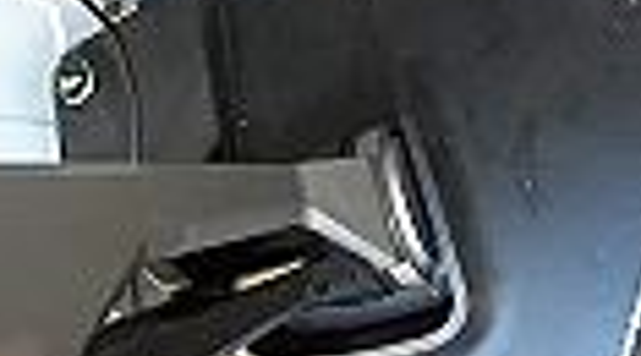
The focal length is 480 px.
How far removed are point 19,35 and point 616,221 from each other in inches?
28.88

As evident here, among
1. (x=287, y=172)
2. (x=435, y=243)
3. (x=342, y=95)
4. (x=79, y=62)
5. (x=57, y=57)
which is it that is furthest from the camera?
(x=57, y=57)

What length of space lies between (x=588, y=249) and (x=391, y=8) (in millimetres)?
258

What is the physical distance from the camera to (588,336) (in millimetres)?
336

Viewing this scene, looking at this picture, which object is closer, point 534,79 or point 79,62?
point 534,79

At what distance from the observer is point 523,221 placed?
1.186 ft

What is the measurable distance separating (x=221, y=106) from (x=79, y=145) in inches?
7.58

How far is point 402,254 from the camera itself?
31.7cm

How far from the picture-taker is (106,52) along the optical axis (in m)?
0.56

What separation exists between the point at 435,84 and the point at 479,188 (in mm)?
95

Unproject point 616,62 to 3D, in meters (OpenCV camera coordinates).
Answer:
(0.221, -0.086, 0.345)

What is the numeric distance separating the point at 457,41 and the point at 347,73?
0.11 metres

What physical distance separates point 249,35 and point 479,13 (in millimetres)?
252

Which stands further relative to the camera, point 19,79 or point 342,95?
point 19,79

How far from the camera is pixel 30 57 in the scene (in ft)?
2.18

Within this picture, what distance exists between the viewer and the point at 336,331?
443mm

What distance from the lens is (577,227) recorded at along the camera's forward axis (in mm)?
345

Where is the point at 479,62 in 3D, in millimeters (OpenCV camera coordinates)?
(131, -95, 387)

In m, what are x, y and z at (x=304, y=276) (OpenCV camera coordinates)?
(-0.008, 0.051, 0.246)

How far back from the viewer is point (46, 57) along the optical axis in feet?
2.26

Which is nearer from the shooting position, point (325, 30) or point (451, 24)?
point (451, 24)

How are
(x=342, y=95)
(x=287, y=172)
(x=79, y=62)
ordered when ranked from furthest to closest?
1. (x=79, y=62)
2. (x=342, y=95)
3. (x=287, y=172)

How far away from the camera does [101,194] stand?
0.14 meters
